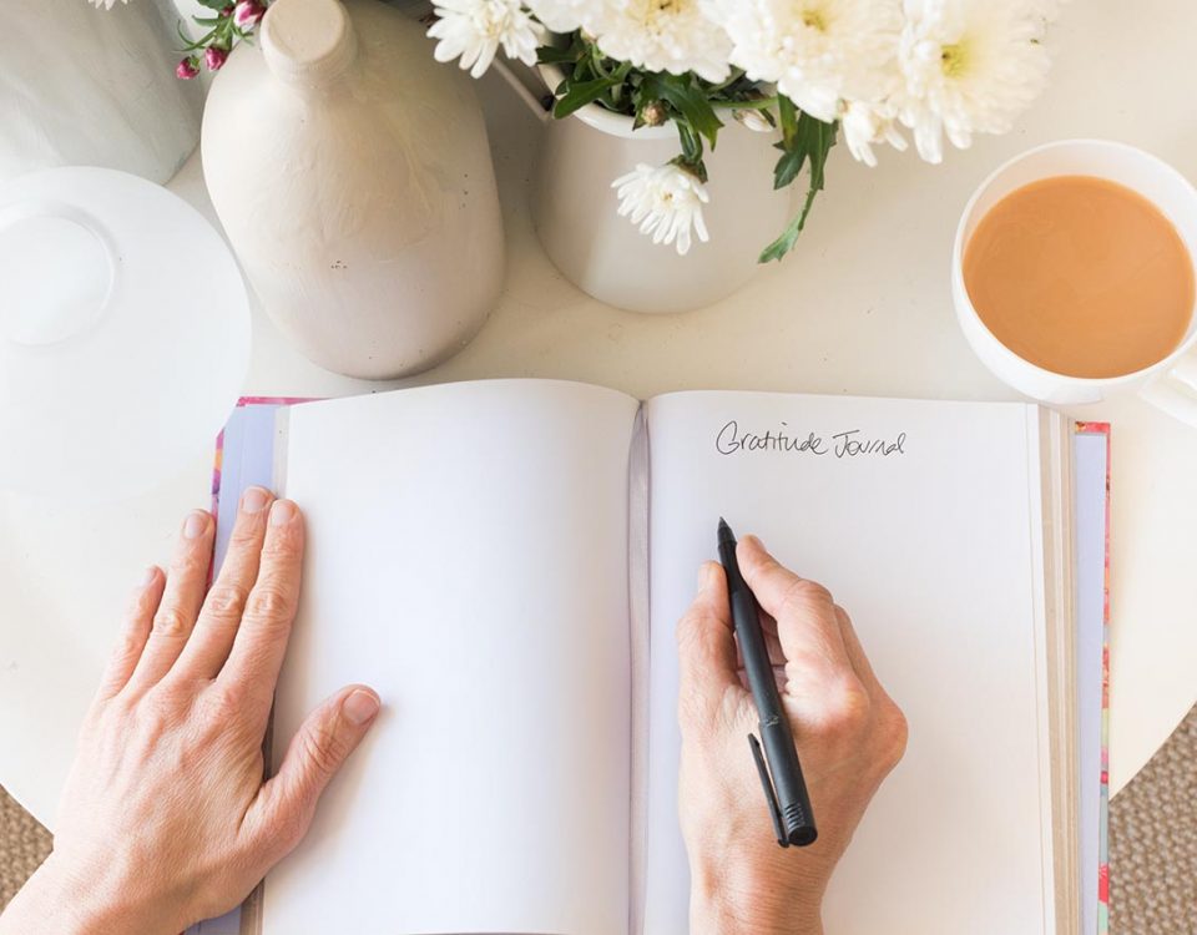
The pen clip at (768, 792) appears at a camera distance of 27.1 inches.
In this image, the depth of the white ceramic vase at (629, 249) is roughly 29.0 inches.
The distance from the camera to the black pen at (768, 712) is 27.5 inches.
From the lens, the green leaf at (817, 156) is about 24.0 inches away.
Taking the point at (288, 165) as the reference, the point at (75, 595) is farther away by 6.3 inches.
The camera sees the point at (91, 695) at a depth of 30.4 inches.
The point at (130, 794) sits 28.8 inches from the camera.
